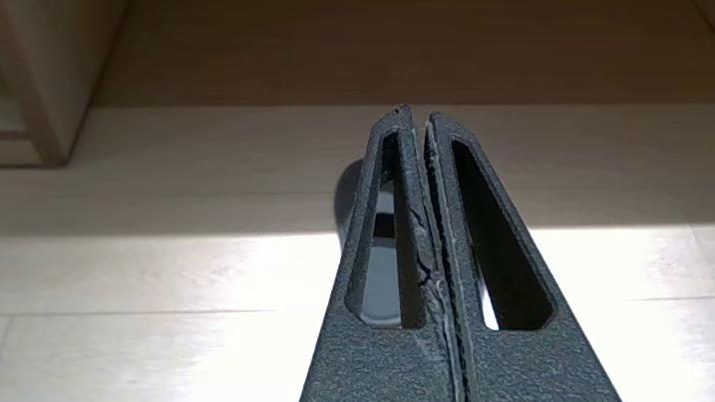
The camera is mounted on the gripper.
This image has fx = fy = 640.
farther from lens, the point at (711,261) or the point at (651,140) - The point at (651,140)
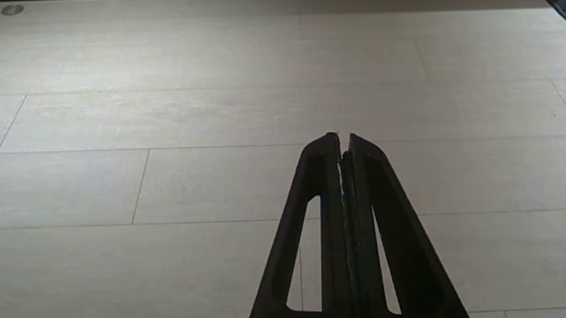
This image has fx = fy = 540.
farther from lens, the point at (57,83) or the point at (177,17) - The point at (177,17)
